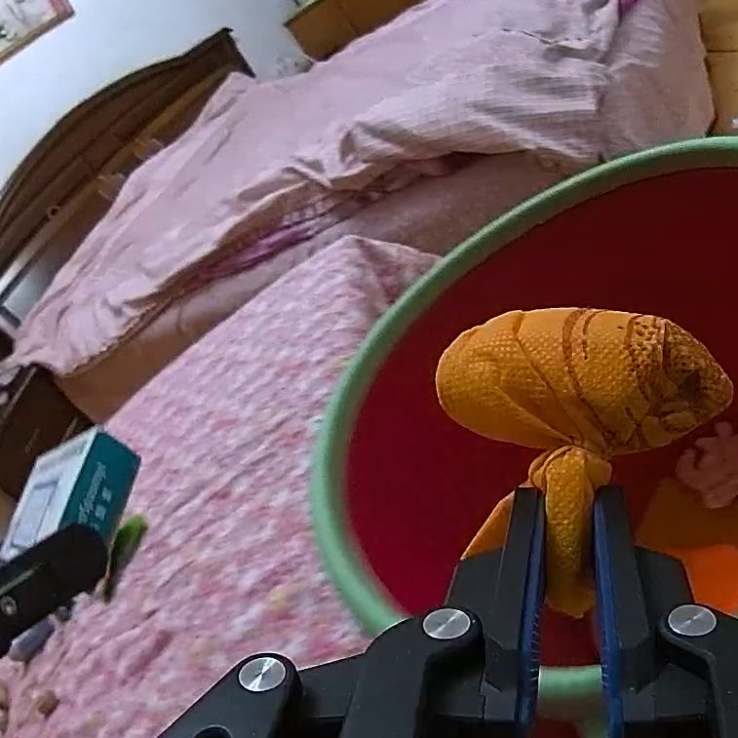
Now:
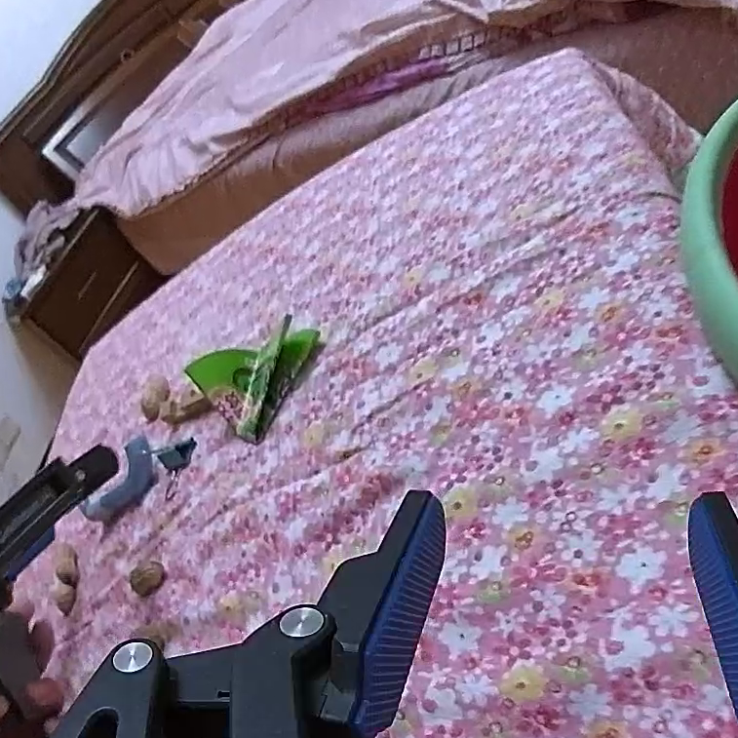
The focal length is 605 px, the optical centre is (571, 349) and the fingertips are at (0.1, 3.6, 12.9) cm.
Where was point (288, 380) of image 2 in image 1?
[125, 555]
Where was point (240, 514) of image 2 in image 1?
[95, 655]
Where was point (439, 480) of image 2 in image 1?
[190, 635]
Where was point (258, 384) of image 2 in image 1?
[108, 557]
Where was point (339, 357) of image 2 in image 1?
[153, 538]
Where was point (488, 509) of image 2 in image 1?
[210, 657]
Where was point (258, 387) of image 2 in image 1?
[108, 559]
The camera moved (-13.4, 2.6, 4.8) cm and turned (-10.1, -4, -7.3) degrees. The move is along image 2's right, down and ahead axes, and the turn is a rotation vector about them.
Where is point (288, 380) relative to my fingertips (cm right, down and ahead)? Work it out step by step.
In image 1: (125, 555)
Lens distortion: too large to triangulate
Depth by eye ≈ 28.0 cm
Right of the camera ≈ -14.2 cm
Down from the camera ≈ 1.5 cm
Offset = (right, down, depth) - fingertips = (-14.2, 1.5, 28.0) - (0.1, 3.6, 12.9) = (-14.3, -2.1, 15.1) cm
Between the fingers? no
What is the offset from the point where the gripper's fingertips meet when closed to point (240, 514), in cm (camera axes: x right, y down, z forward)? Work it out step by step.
In image 1: (95, 655)
Lens distortion: too large to triangulate
Depth by eye ≈ 23.9 cm
Right of the camera ≈ -15.1 cm
Down from the camera ≈ 7.5 cm
Offset = (right, down, depth) - fingertips = (-15.1, 7.5, 23.9) - (0.1, 3.6, 12.9) = (-15.2, 3.9, 11.0) cm
Between the fingers? no
